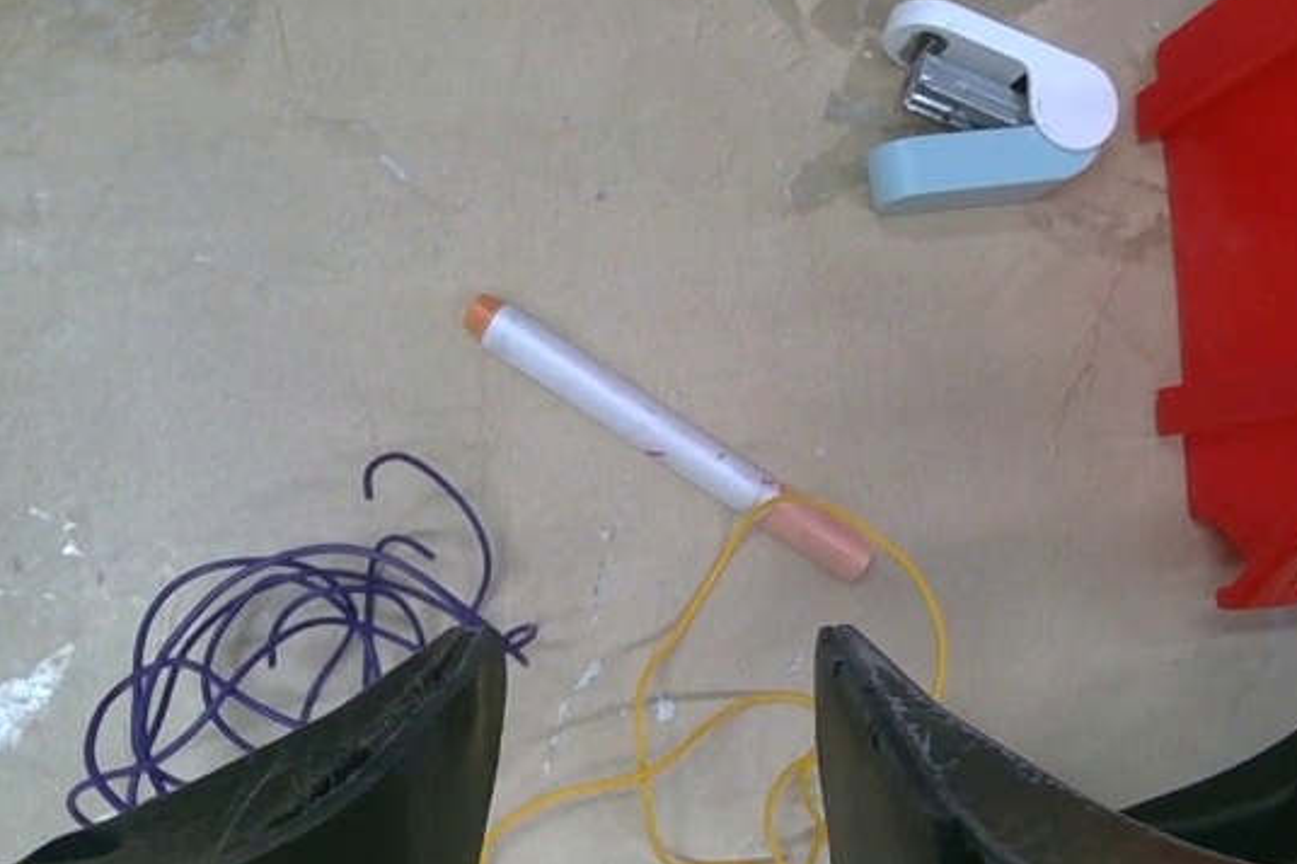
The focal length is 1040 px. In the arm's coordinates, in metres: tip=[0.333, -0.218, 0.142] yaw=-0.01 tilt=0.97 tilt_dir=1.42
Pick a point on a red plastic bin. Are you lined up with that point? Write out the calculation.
Red plastic bin: pixel (1288, 402)
Spot straight below the gripper: (578, 628)
Error right in the image: about 0.166 m
Error up in the image: about 0.057 m
Image right, in the arm's axes = (cos(yaw), sin(yaw)) = (cos(-0.01), sin(-0.01)) = (1.000, -0.010)
Image up, in the arm's axes = (-sin(yaw), cos(yaw)) = (0.010, 1.000)
Move = error right * image right + error up * image up = 0.166 * (1.000, -0.010) + 0.057 * (0.010, 1.000) = (0.167, 0.055) m
Goal = tip + move = (0.333, -0.218) + (0.167, 0.055) = (0.500, -0.163) m
Distance to move = sqrt(0.167^2 + 0.055^2) = 0.176 m
Lined up (within 0.02 m)? 0.176 >= 0.02, so no
